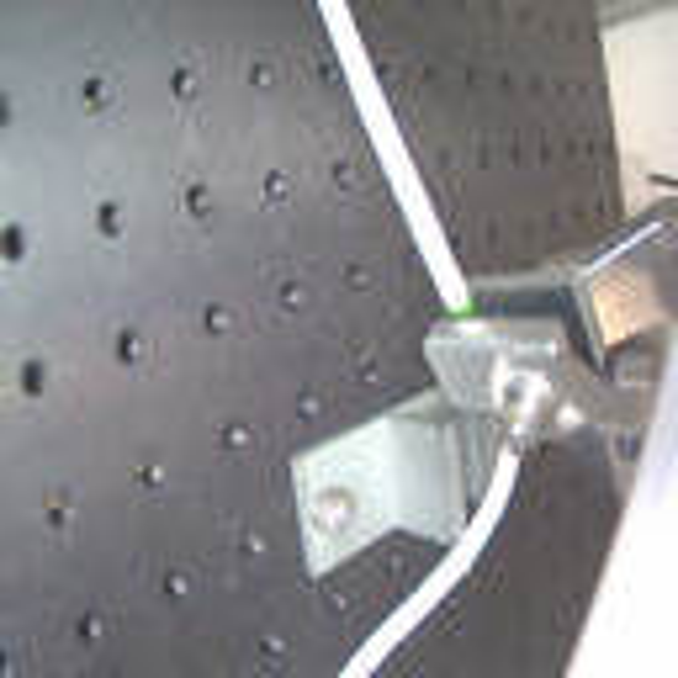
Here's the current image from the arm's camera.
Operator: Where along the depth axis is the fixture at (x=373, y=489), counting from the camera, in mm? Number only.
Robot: 174
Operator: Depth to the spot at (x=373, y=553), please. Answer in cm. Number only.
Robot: 17.6
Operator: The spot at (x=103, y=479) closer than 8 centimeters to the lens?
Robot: No
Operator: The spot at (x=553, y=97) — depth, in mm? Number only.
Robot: 244
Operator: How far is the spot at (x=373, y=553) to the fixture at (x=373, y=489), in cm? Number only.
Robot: 1.7
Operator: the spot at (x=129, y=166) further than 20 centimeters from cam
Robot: No
